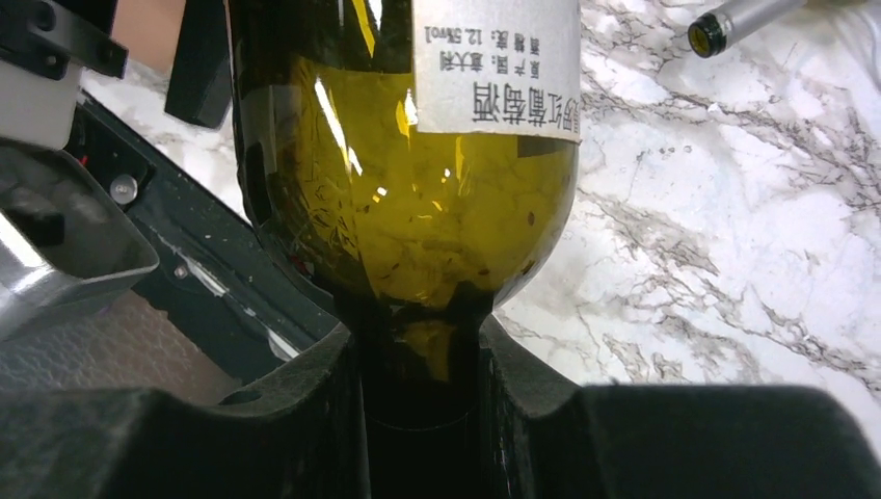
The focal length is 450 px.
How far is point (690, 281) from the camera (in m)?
0.355
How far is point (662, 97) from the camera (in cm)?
35.7
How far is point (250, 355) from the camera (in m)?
0.421
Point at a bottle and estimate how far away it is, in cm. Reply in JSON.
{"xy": [408, 98], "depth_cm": 8.3}
